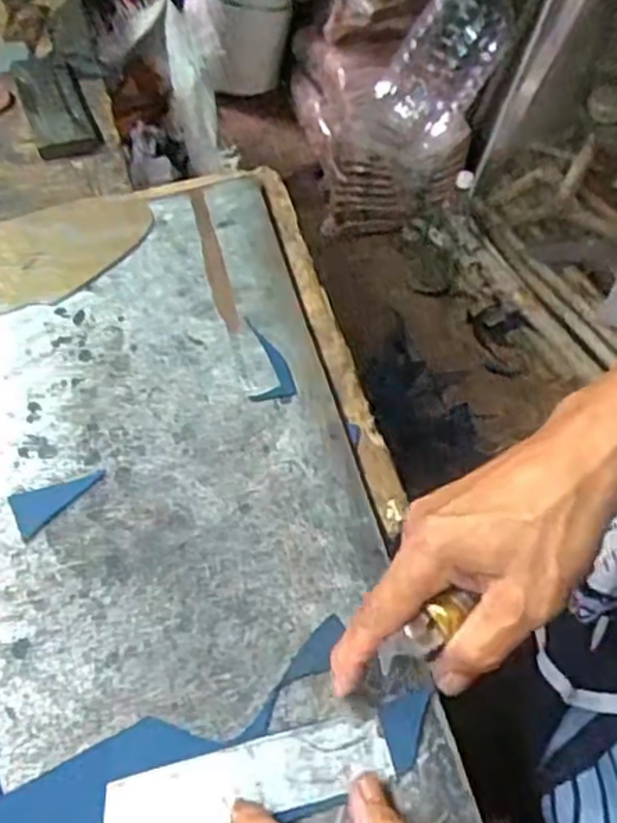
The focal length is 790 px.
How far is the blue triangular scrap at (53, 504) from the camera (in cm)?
45.9
